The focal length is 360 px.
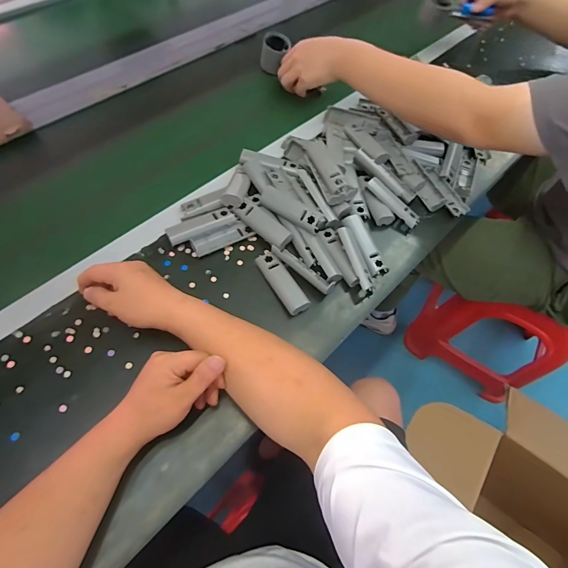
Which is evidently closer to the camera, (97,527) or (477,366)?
(97,527)

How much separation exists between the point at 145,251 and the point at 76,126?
0.333m

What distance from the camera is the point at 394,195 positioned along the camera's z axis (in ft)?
1.993

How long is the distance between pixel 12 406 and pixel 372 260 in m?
0.504

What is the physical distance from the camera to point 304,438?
14.71 inches

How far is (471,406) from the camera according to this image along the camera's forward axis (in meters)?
1.081

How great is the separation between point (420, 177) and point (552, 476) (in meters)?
1.035

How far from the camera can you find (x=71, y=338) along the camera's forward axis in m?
0.460

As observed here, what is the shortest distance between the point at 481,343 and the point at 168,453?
1.475m

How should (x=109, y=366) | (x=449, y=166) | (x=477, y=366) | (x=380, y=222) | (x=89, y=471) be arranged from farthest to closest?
(x=477, y=366), (x=449, y=166), (x=380, y=222), (x=109, y=366), (x=89, y=471)

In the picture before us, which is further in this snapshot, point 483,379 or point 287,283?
point 483,379

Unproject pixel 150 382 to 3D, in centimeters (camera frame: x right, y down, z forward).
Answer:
(-13.7, 10.1, 36.8)

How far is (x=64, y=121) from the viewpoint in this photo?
669 mm

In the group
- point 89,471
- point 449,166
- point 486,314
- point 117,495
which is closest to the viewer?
point 89,471

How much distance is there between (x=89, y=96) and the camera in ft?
2.289

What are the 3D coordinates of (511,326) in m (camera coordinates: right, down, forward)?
(0.919, 0.172, 1.446)

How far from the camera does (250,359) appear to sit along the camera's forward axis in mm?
401

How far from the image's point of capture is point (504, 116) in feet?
1.710

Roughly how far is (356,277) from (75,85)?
0.664m

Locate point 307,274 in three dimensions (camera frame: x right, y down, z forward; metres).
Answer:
(0.034, -0.014, 0.527)

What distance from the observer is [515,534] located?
3.703 feet

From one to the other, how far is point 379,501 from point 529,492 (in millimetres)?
1184

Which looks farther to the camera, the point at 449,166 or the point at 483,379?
the point at 483,379
